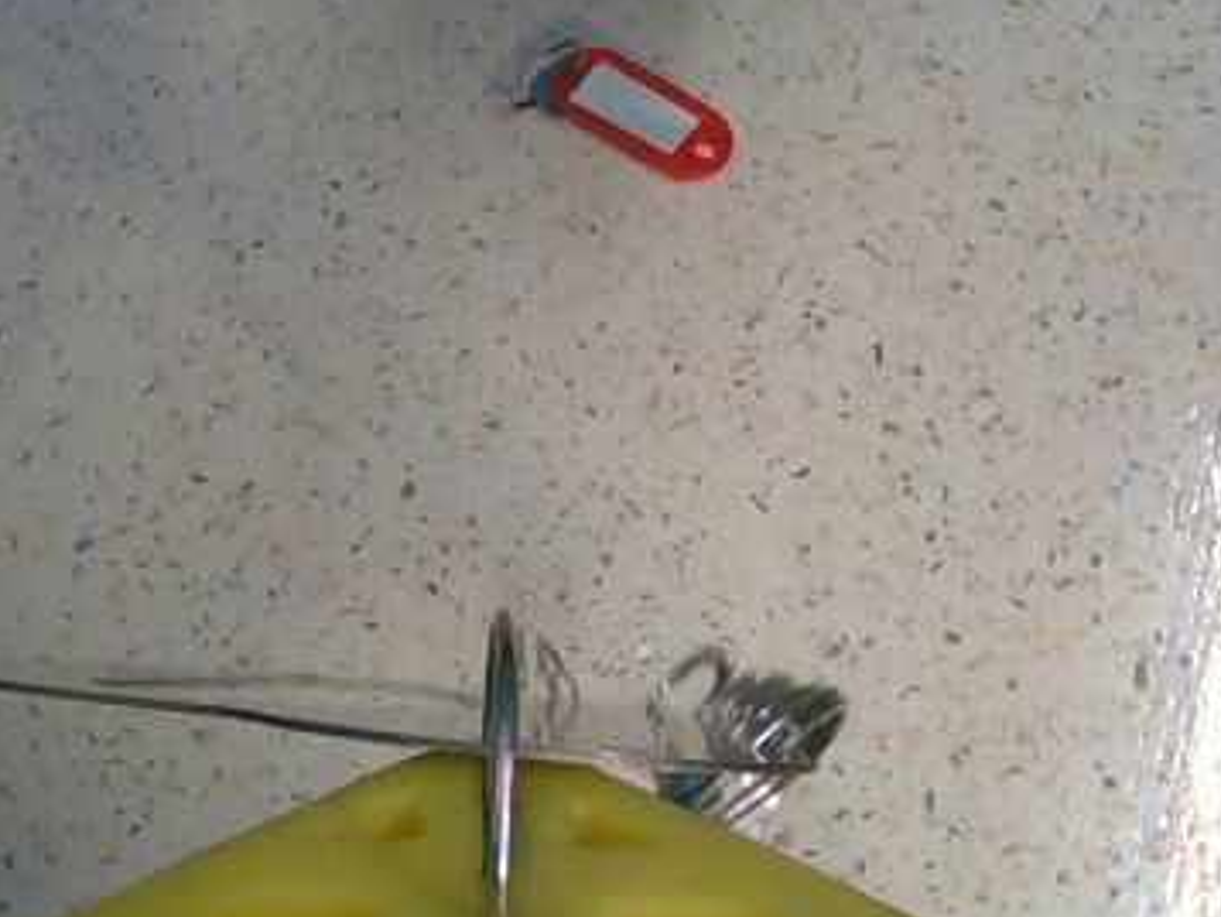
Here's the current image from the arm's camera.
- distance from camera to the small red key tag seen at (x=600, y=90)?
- Approximately 33.0 centimetres.
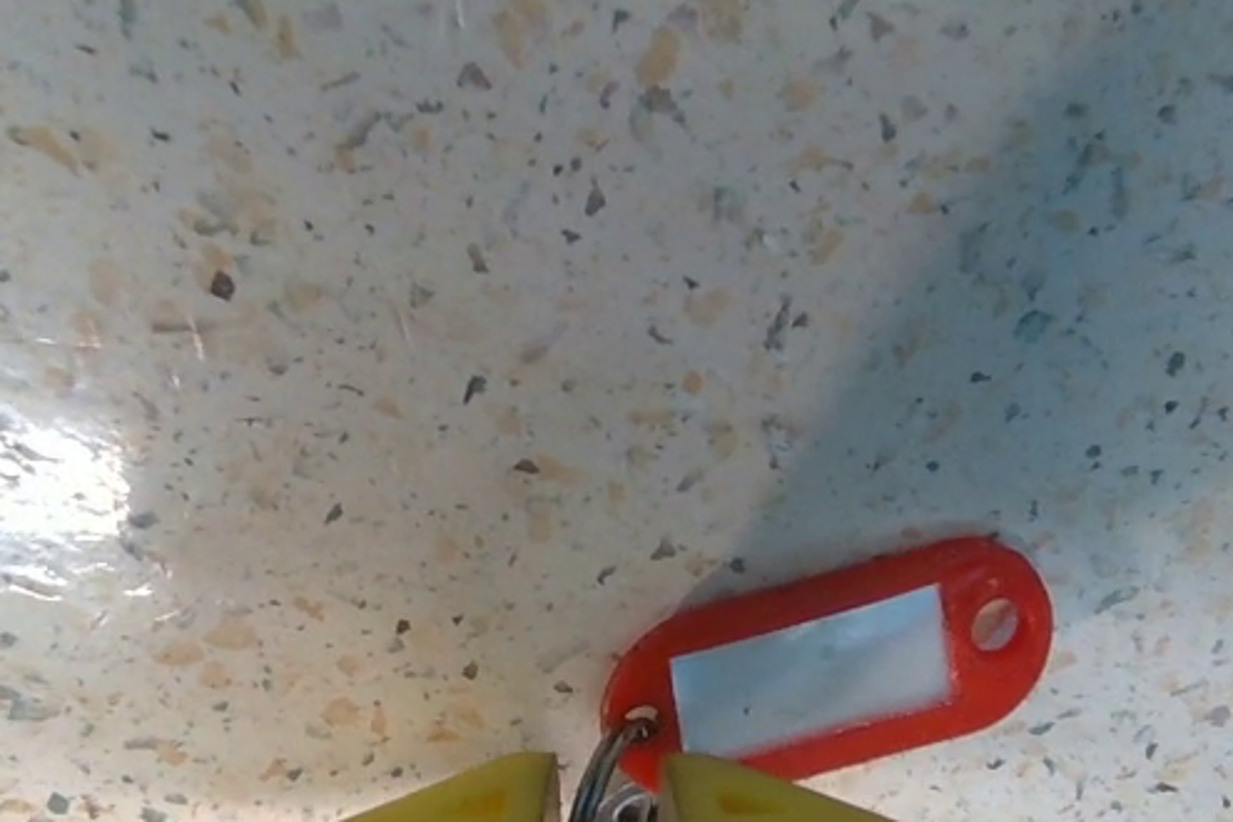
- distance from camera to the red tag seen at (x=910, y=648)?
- Approximately 10.5 centimetres.
